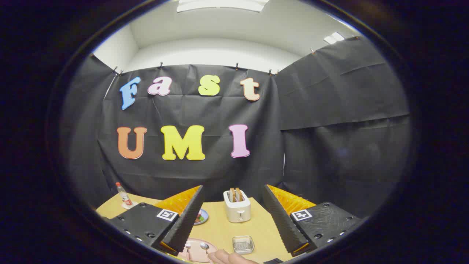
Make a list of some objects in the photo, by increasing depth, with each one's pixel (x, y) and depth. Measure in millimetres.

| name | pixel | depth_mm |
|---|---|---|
| white toaster | [236, 212] | 451 |
| pink letter | [161, 86] | 803 |
| yellow letter | [192, 140] | 858 |
| yellow letter | [209, 86] | 968 |
| pink letter | [238, 131] | 984 |
| yellow letter | [248, 84] | 1075 |

